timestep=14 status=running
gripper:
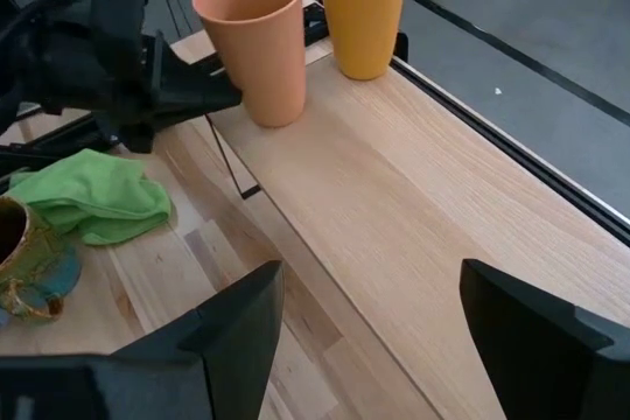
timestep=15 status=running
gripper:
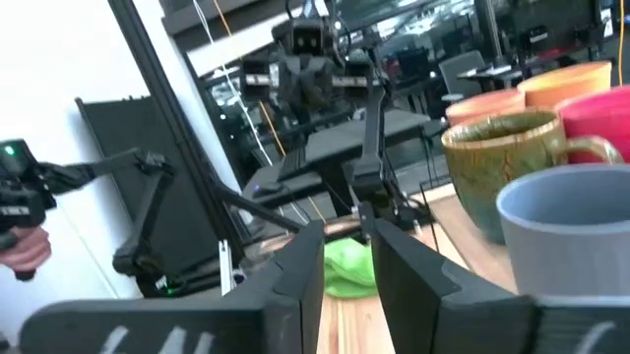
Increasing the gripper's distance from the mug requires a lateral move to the left.
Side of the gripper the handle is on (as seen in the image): right
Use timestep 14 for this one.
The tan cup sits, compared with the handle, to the right in the photo.
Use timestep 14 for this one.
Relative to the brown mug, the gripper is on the right.
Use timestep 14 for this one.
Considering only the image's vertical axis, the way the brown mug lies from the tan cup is down.
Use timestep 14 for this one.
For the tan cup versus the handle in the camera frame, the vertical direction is up.
